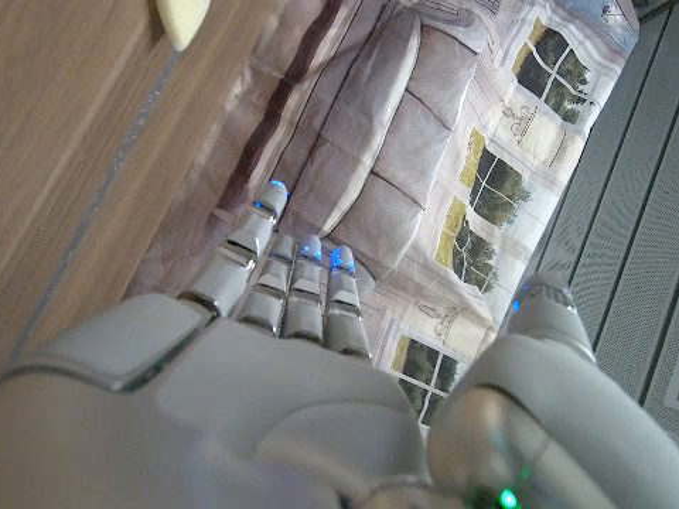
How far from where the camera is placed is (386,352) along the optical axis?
28.83 inches

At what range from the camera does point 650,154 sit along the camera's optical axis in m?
1.471

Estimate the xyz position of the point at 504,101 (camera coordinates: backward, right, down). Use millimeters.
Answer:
(-836, 429, -368)

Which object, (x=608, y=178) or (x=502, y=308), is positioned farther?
(x=608, y=178)

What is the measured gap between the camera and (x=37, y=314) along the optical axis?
1.086 ft

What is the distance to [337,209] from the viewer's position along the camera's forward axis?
62.9 centimetres

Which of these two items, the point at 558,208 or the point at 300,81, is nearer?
the point at 300,81

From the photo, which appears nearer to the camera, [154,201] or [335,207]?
[154,201]

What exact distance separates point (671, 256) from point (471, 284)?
1030 mm

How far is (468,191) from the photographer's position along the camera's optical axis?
0.759 metres

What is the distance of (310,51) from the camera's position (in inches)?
25.89

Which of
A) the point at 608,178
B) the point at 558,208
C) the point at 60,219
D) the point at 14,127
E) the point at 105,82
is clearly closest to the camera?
the point at 14,127

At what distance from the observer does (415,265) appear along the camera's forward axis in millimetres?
687

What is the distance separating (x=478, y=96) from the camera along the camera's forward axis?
2.557 ft

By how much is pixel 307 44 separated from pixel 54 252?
571 millimetres

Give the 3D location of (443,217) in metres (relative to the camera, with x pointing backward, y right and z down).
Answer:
(-0.711, 0.233, -0.077)

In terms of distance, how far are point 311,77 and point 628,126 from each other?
184.0 centimetres

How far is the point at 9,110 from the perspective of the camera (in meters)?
0.196

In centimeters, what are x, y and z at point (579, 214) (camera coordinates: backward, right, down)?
(-164.3, 123.6, -19.0)

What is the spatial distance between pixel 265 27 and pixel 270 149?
0.778 feet

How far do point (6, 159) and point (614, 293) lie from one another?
177.8cm

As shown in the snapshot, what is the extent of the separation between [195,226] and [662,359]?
1523 millimetres

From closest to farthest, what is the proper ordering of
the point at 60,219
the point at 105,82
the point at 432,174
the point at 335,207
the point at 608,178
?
the point at 105,82 < the point at 60,219 < the point at 335,207 < the point at 432,174 < the point at 608,178
